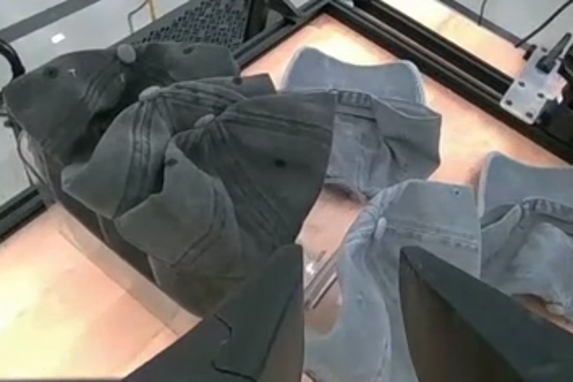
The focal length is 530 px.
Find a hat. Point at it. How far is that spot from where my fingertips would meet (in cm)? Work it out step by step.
Where the fingertips would meet: at (345, 262), depth ≈ 11.0 cm
Hat: at (225, 207), depth ≈ 36.1 cm
Forward = object depth − fingertip depth = 36.1 − 11.0 = 25.1 cm
Right of the fingertips ≈ -5.9 cm
Down from the fingertips ≈ 0.7 cm
Straight-line distance = √(forward² + right² + down²) = √(25.1² + (-5.9)² + 0.7²) = 25.8 cm
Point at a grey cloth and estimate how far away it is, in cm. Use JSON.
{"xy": [387, 127], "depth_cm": 60.0}
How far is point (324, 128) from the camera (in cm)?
41.1
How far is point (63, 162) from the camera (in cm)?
37.9
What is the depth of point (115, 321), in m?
0.443
